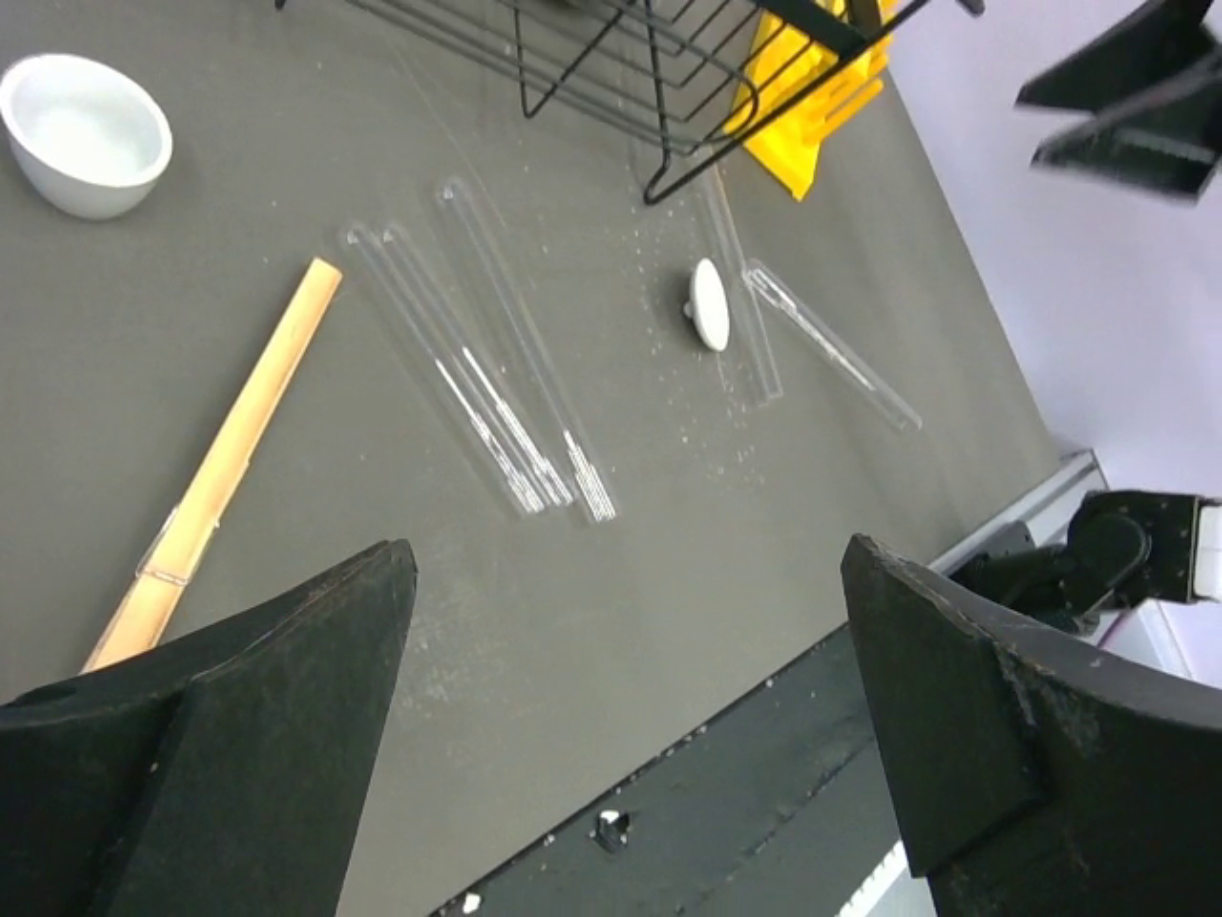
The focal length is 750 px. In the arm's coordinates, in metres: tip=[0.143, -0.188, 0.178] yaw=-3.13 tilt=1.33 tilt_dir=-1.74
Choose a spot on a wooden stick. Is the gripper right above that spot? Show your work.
Wooden stick: at (167, 568)
Spot straight below the gripper: (357, 655)
Error right in the image ≈ -0.069 m
Error up in the image ≈ 0.019 m
Image right, in the arm's axes = (cos(yaw), sin(yaw)) = (cos(-3.13), sin(-3.13)) = (-1.000, -0.012)
Image up, in the arm's axes = (-sin(yaw), cos(yaw)) = (0.012, -1.000)
Move = error right * image right + error up * image up = -0.069 * (-1.000, -0.012) + 0.019 * (0.012, -1.000) = (0.069, -0.018) m
Target = tip + move = (0.143, -0.188) + (0.069, -0.018) = (0.212, -0.206) m
Length of the move = sqrt(0.069^2 + (-0.018)^2) = 0.071 m
Lined up (within 0.02 m)? 0.071 >= 0.02, so no
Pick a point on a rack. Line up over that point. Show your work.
Rack: at (655, 67)
Spot straight below the gripper: (357, 655)
Error right in the image ≈ 0.132 m
Error up in the image ≈ 0.383 m
Image right, in the arm's axes = (cos(yaw), sin(yaw)) = (cos(-3.13), sin(-3.13)) = (-1.000, -0.012)
Image up, in the arm's axes = (-sin(yaw), cos(yaw)) = (0.012, -1.000)
Move = error right * image right + error up * image up = 0.132 * (-1.000, -0.012) + 0.383 * (0.012, -1.000) = (-0.127, -0.385) m
Target = tip + move = (0.143, -0.188) + (-0.127, -0.385) = (0.016, -0.573) m
Length of the move = sqrt((-0.127)^2 + (-0.385)^2) = 0.405 m
Lined up before the move (within 0.02 m)? 0.405 >= 0.02, so no
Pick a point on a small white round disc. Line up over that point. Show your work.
Small white round disc: at (707, 310)
Spot straight below the gripper: (357, 655)
Error right in the image ≈ 0.164 m
Error up in the image ≈ 0.206 m
Image right, in the arm's axes = (cos(yaw), sin(yaw)) = (cos(-3.13), sin(-3.13)) = (-1.000, -0.012)
Image up, in the arm's axes = (-sin(yaw), cos(yaw)) = (0.012, -1.000)
Move = error right * image right + error up * image up = 0.164 * (-1.000, -0.012) + 0.206 * (0.012, -1.000) = (-0.162, -0.208) m
Target = tip + move = (0.143, -0.188) + (-0.162, -0.208) = (-0.019, -0.396) m
Length of the move = sqrt((-0.162)^2 + (-0.208)^2) = 0.264 m
Lined up before the move (within 0.02 m)? 0.264 >= 0.02, so no
